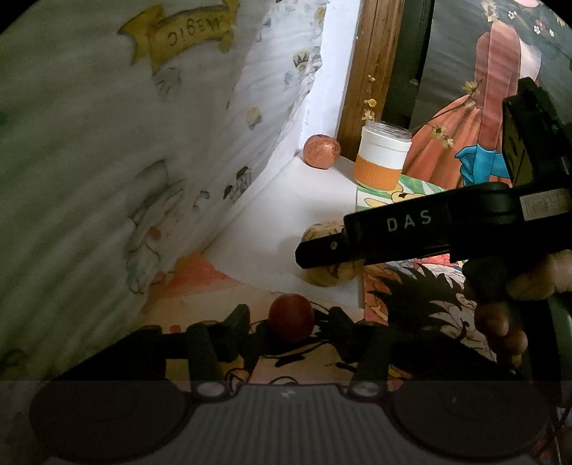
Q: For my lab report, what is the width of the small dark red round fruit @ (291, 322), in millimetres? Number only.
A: 28
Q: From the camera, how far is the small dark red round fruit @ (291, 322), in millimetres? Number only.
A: 148
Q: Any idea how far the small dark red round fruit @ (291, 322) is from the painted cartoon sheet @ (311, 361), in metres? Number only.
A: 0.029
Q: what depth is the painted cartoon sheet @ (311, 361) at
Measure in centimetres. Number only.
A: 15.0
